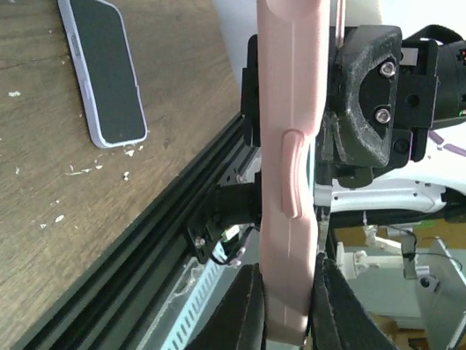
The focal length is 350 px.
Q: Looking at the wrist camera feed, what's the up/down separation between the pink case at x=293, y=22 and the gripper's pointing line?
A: Looks like 0.067 meters up.
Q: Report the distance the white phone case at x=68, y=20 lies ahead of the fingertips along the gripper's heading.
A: 0.267 meters.
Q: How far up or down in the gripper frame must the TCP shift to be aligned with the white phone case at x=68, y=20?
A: Estimate: 0.052 meters up.
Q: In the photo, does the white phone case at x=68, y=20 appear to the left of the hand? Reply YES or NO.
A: YES.
